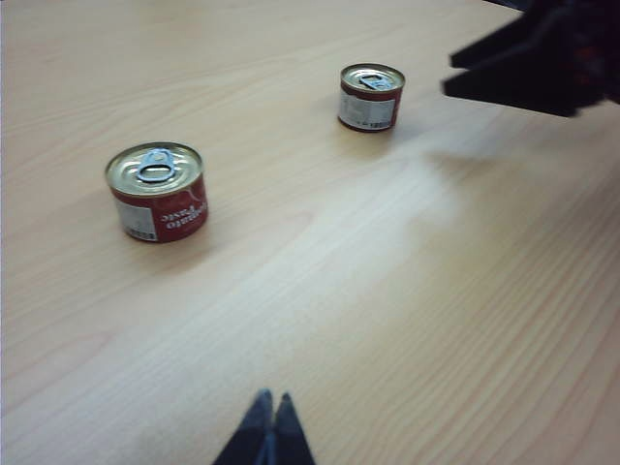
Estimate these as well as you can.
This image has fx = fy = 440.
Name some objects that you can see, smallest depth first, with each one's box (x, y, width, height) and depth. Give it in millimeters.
- red tomato paste can: [106, 142, 102, 100], 249 mm
- red tomato paste can: [338, 63, 67, 69], 358 mm

